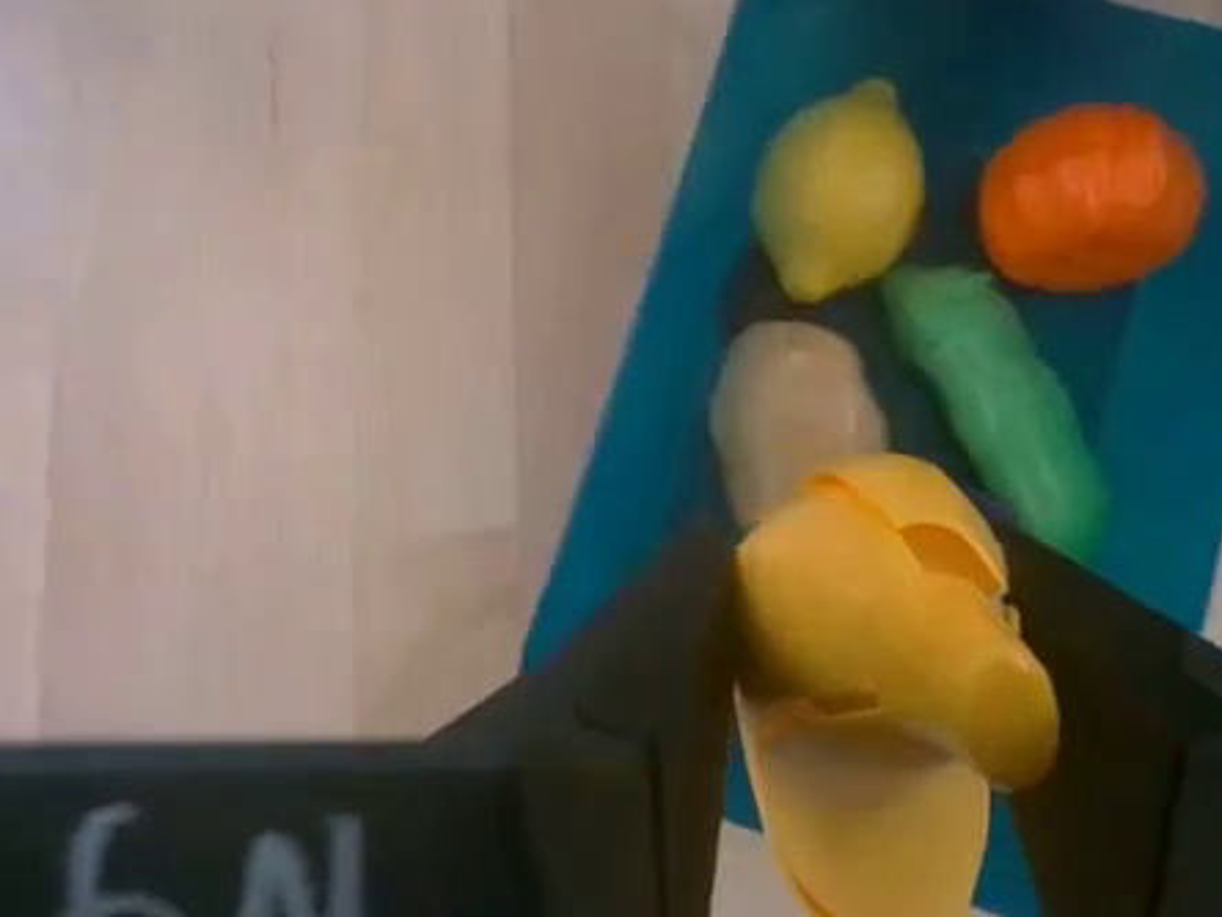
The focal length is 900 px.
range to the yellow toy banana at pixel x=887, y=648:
8 cm
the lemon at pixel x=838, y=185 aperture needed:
4 cm
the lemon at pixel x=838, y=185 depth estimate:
22 cm
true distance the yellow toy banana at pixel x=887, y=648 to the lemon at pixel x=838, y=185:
16 cm
